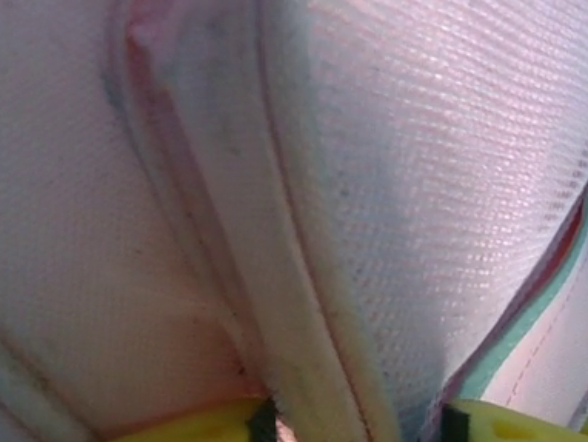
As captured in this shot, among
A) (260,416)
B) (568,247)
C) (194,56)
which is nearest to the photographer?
(194,56)

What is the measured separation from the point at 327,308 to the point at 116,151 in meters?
0.029

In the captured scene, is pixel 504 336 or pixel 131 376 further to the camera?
pixel 504 336

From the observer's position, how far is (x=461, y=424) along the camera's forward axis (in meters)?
0.082

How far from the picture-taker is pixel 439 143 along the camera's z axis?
77 millimetres

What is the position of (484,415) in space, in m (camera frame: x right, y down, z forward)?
(0.026, 0.027, 0.081)

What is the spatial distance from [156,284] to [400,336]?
0.102 ft

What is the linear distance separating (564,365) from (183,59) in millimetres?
120

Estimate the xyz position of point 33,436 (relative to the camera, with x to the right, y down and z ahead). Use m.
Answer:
(-0.029, 0.024, 0.069)

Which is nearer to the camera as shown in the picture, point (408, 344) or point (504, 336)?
point (408, 344)

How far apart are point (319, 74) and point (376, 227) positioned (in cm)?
2.0

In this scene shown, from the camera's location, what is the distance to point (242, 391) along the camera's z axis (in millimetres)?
83

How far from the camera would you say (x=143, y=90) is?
6.3cm

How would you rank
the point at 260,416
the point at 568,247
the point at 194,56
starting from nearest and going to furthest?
the point at 194,56 < the point at 260,416 < the point at 568,247

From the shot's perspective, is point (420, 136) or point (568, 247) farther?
point (568, 247)

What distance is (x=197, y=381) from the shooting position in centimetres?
8.0

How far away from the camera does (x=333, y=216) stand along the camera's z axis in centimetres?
6.5

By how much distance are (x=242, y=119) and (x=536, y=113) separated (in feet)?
0.196

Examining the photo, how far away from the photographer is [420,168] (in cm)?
7.5

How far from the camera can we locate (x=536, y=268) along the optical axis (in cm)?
10.8

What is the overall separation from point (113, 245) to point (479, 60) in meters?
0.054

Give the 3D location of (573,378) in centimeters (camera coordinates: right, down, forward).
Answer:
(7.0, 3.9, 14.4)

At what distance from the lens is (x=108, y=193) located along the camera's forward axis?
0.067 meters
